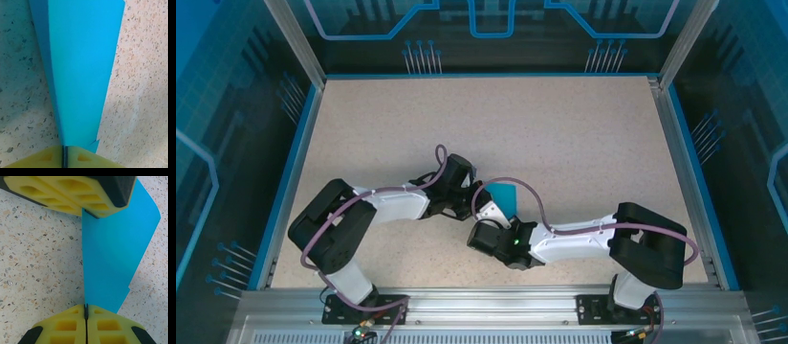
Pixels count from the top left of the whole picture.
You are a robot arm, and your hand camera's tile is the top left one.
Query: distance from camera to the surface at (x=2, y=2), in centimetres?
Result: Maybe 8.5 centimetres.
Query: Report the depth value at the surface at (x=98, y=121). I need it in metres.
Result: Close to 0.172 metres.
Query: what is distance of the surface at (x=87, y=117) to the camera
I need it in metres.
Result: It's about 0.155 metres away.
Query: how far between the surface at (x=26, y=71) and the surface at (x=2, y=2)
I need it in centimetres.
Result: 3.5 centimetres
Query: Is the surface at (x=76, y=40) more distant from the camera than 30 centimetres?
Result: No
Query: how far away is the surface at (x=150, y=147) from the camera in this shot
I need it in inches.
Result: 12.0 inches or so.
